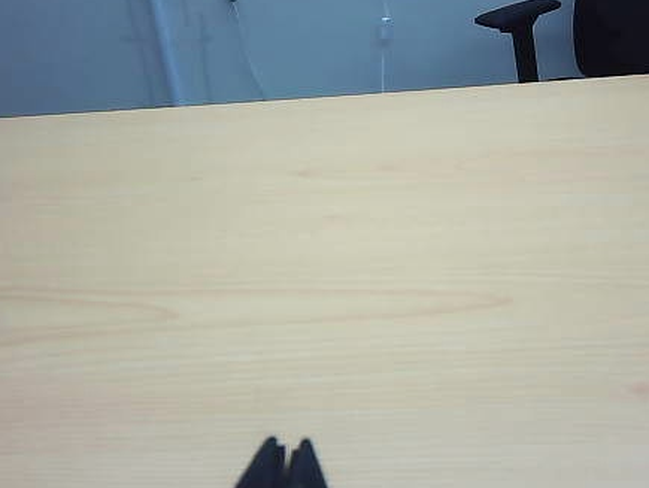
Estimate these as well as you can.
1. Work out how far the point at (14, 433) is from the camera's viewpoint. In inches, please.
13.1
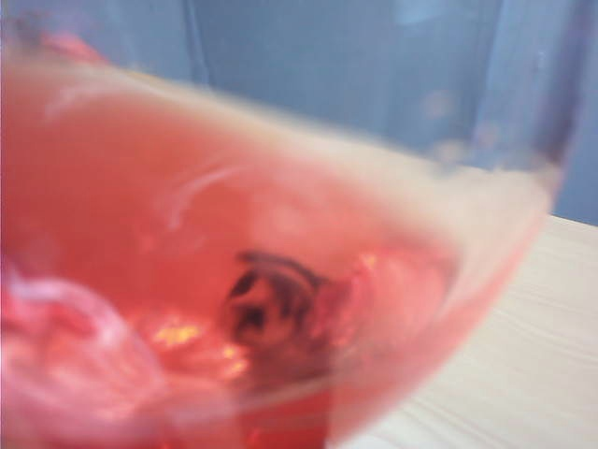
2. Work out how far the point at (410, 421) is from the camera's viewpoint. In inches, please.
11.2
